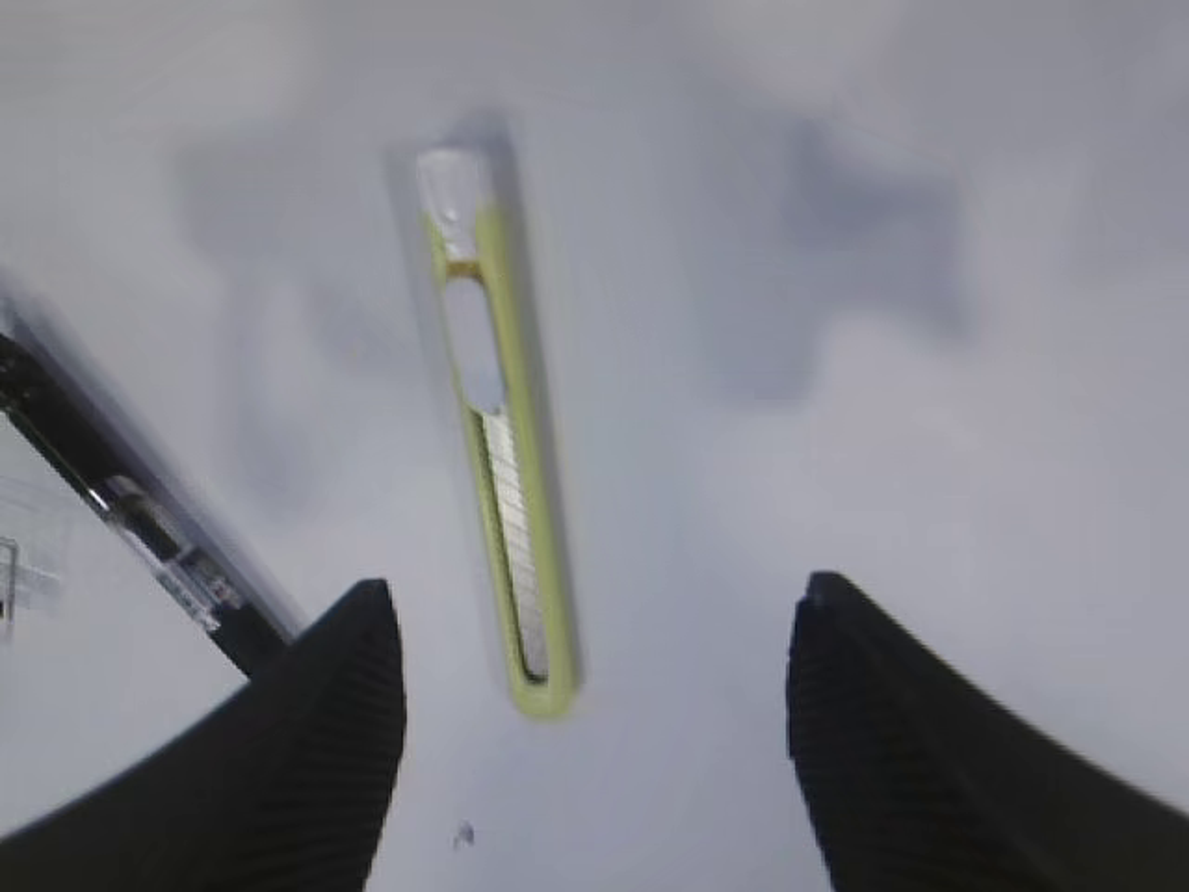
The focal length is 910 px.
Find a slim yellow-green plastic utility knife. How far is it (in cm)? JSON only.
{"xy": [469, 240], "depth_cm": 18.1}
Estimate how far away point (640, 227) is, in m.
0.183
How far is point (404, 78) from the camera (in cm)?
18.4
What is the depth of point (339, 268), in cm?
19.9
